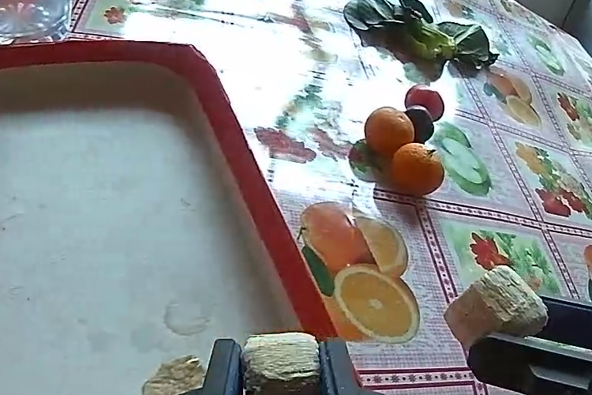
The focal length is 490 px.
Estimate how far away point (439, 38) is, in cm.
43.2
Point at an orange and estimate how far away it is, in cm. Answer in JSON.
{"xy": [417, 171], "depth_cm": 29.4}
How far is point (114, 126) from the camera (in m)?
0.262
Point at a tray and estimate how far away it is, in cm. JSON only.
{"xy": [45, 224], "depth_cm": 20.9}
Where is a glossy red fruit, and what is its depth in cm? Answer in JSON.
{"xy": [421, 95], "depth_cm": 35.8}
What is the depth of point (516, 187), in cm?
36.6
